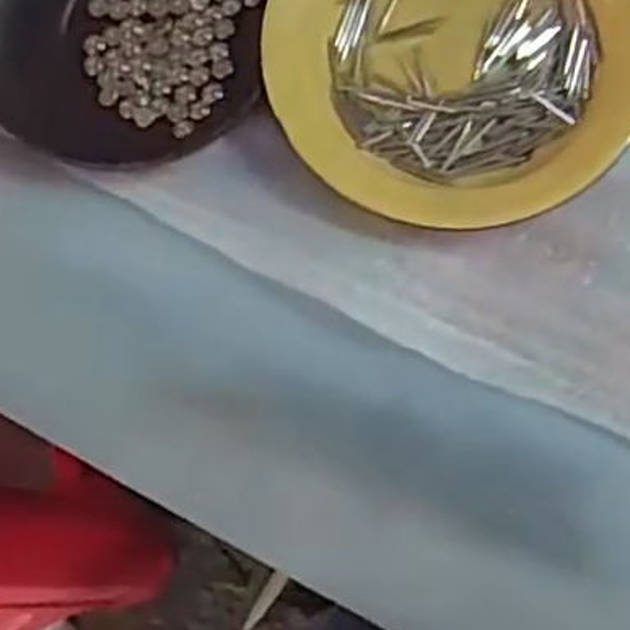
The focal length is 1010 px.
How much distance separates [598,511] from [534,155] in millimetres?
123

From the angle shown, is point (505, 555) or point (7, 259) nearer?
point (505, 555)

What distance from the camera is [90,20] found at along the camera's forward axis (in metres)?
0.378

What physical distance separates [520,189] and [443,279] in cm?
4.0

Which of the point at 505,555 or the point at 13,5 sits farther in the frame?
the point at 13,5

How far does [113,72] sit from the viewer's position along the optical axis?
0.370m

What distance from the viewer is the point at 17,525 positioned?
0.669m

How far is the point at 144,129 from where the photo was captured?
36.5 cm

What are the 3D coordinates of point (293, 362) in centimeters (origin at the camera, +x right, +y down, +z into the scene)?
(-0.7, 1.6, 33.7)

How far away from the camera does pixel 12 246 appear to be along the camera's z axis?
361 millimetres

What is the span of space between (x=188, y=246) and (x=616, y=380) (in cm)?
15.2

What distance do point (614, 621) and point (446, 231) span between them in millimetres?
136

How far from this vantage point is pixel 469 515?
331 millimetres

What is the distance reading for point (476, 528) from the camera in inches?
12.99

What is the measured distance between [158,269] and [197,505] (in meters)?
0.082

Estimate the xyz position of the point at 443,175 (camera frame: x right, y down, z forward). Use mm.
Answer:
(45, -50, 357)

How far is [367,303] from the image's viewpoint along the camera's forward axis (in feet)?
1.129

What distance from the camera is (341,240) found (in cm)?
35.0

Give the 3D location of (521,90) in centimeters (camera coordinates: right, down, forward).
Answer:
(7.3, -8.0, 35.7)

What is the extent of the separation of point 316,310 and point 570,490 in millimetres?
100
